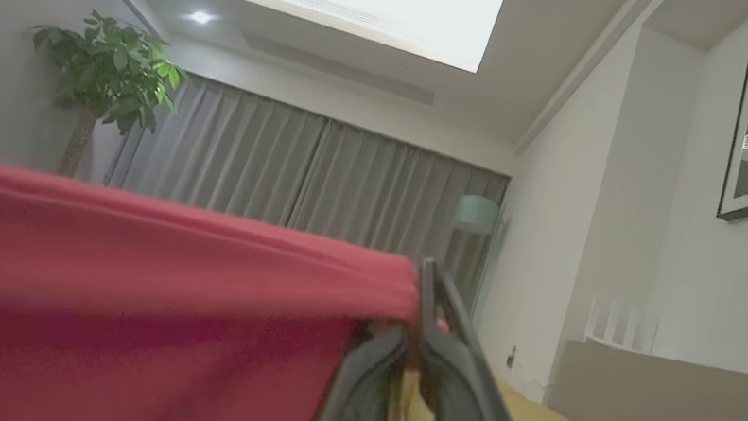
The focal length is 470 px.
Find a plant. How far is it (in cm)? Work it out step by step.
Location: (112, 62)
Edges: (86, 111), (123, 23)
Apparent size = √((123 - 86)² + (111 - 23)²) = 95 px
Actual size ≈ 57.8 cm
Depth = focal length · actual size / apparent size = 470 · 57.8 / 95 = 286.0 cm
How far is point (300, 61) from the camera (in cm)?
354.4
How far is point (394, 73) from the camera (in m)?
3.23
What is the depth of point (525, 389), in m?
1.79
